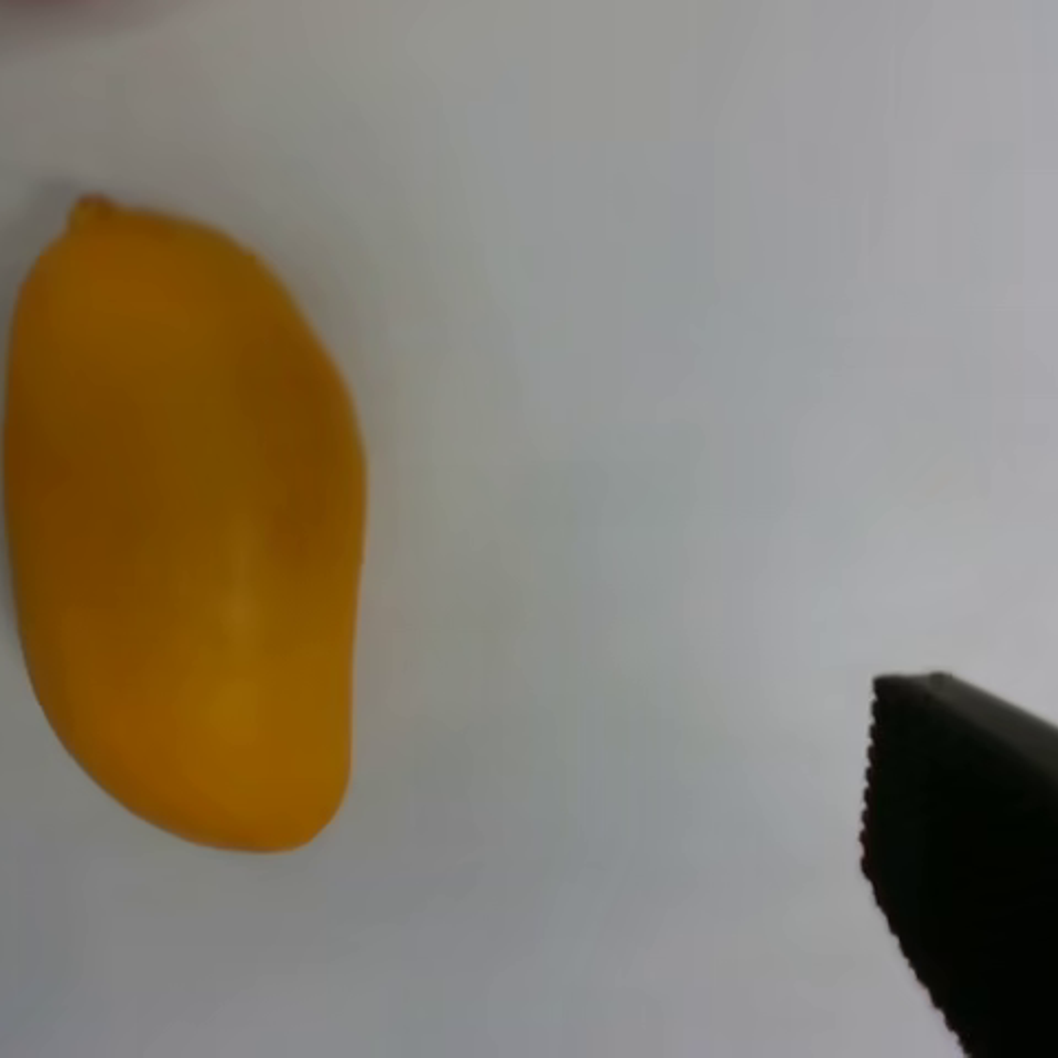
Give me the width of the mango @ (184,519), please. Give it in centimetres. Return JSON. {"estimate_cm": 6.8}
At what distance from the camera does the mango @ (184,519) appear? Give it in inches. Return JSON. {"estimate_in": 9.5}
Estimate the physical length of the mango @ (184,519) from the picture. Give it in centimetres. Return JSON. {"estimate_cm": 11.6}
